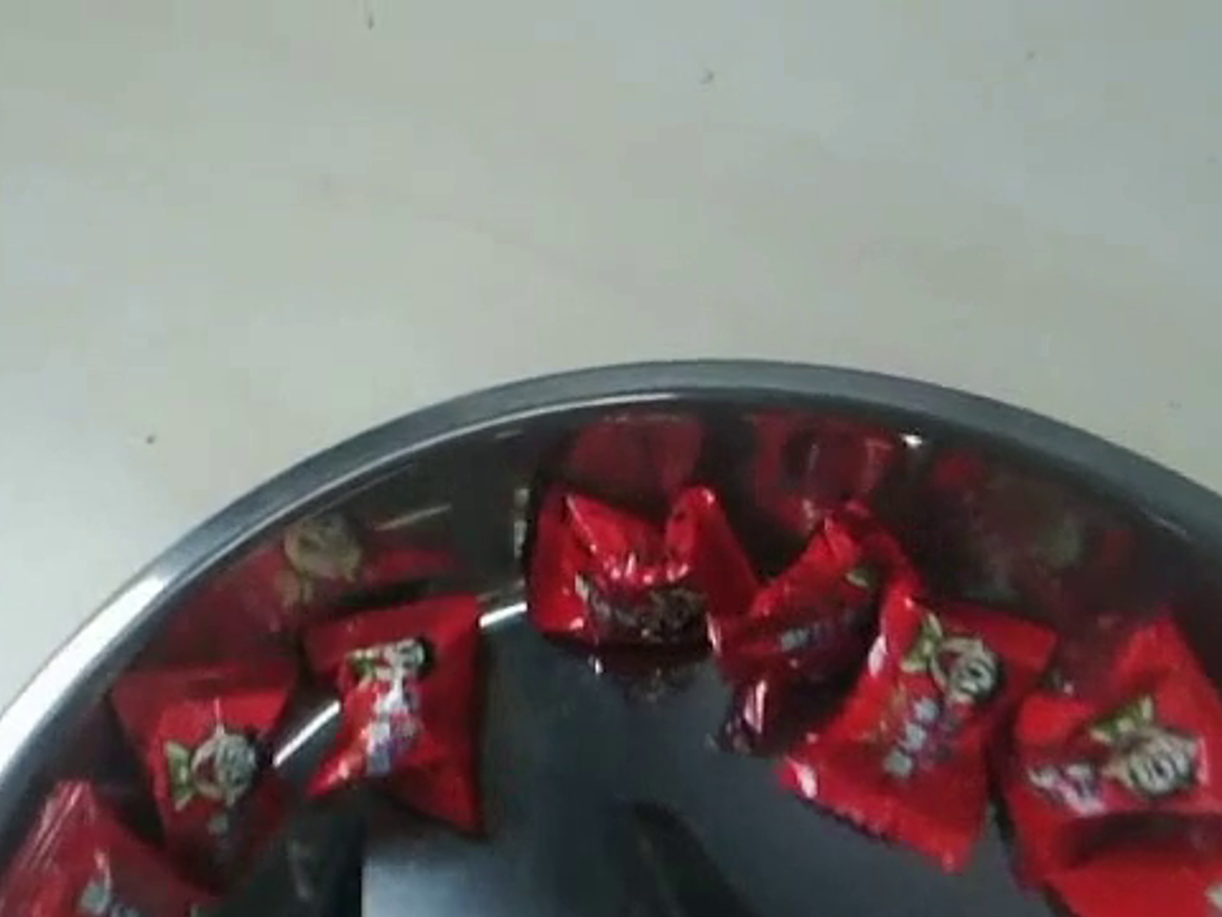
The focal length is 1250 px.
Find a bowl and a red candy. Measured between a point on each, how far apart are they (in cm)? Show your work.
Bowl: at (1034, 520), depth ≈ 19.3 cm
Red candy: at (897, 765), depth ≈ 19.3 cm
Difference across the image ≈ 4.3 cm
Depth difference = 19.3 - 19.3 = 0.0 cm
Straight-line distance = √(difference across the image² + depth difference²) = √(4.3² + 0.0²) = 4.3 cm
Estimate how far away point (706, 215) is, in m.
0.271
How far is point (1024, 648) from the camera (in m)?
0.196
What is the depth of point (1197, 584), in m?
0.180
